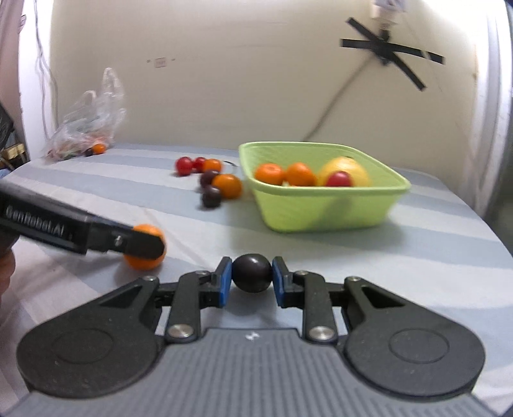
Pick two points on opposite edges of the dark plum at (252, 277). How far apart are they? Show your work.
Actual size ≈ 2.3 cm
Edges: (252, 253), (252, 293)
Size in pixels = 293 - 253 = 40 px
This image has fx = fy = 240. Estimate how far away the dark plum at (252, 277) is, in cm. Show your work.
Distance = focal length × actual size / size in pixels = 240 × 2.3 / 40 = 13.8 cm
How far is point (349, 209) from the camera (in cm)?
20.3
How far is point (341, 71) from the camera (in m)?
0.39
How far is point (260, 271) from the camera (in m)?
0.13
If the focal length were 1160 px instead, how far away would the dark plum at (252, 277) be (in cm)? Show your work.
Distance = focal length × actual size / size in pixels = 1160 × 2.3 / 40 = 66.7 cm
